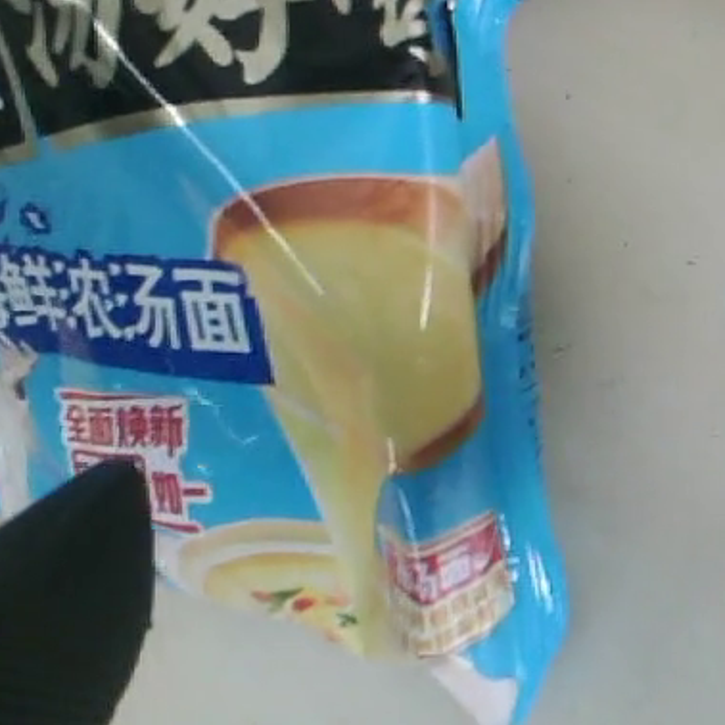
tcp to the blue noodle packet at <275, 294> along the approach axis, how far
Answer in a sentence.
The remaining forward travel before the fingers are even with the blue noodle packet at <275, 294> is 4 cm.

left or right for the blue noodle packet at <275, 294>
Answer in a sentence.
Compared with the jaws, the blue noodle packet at <275, 294> is off to the left.

